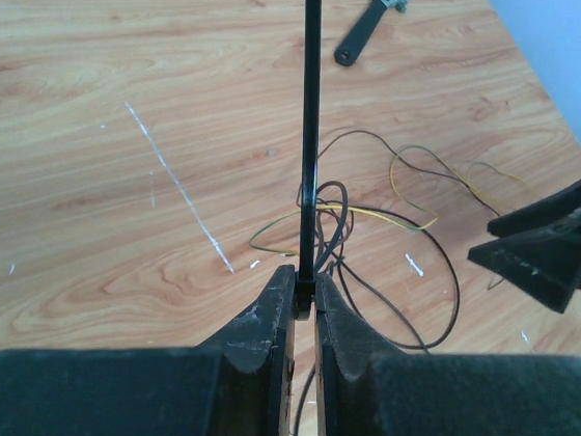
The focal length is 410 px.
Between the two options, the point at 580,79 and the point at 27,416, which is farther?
the point at 580,79

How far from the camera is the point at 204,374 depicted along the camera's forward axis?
3.9cm

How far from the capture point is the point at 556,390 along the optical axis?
3.1cm

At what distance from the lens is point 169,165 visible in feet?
1.100

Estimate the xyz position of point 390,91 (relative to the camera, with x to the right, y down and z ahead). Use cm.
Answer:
(11.5, -14.4, 46.2)

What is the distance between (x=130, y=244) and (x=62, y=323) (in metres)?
0.068

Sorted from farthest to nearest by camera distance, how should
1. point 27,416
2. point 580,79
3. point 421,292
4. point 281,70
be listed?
point 580,79
point 281,70
point 421,292
point 27,416

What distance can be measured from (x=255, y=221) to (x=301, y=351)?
11.2 centimetres

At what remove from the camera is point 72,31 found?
1.149ft

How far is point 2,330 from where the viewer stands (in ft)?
0.839

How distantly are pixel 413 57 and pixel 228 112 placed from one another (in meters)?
0.264

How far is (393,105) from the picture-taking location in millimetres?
456

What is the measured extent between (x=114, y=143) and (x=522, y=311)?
42.1 cm

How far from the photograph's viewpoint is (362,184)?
0.398 m

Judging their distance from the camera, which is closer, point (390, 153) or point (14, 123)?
point (14, 123)

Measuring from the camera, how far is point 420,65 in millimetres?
500

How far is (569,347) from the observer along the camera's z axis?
41.3 cm

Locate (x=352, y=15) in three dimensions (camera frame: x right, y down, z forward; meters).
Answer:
(0.074, -0.244, 0.488)

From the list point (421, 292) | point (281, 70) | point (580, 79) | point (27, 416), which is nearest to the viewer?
point (27, 416)

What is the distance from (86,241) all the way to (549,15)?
2.344ft

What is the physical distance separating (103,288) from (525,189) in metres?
0.470

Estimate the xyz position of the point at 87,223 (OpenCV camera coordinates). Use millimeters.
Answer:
(-147, 4, 297)

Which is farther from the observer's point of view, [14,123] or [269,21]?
[269,21]
